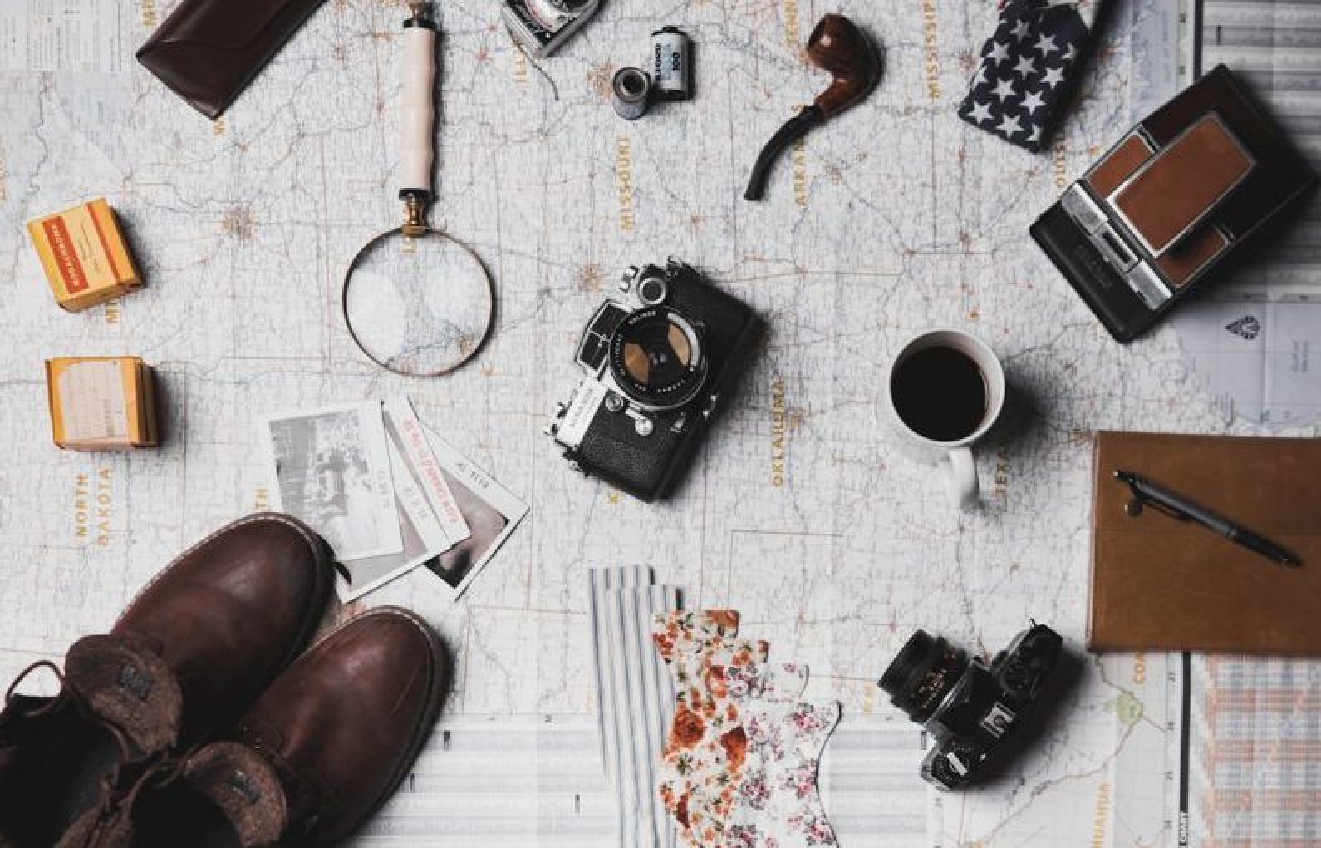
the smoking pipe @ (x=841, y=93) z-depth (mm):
1005
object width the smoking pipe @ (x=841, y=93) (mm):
43
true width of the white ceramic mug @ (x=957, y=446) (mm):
73
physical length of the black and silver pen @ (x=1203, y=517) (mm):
135
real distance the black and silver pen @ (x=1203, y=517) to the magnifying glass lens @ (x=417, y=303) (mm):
545
